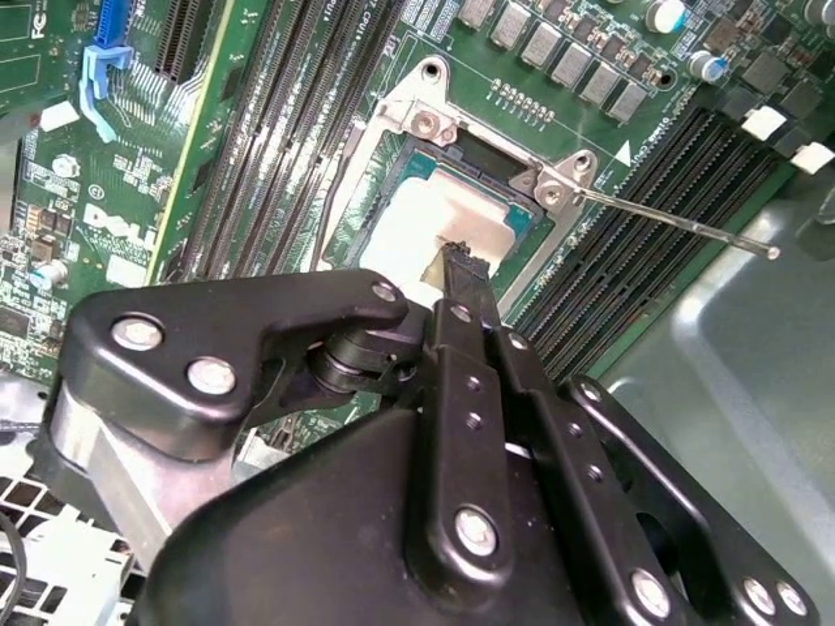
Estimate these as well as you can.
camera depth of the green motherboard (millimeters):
165
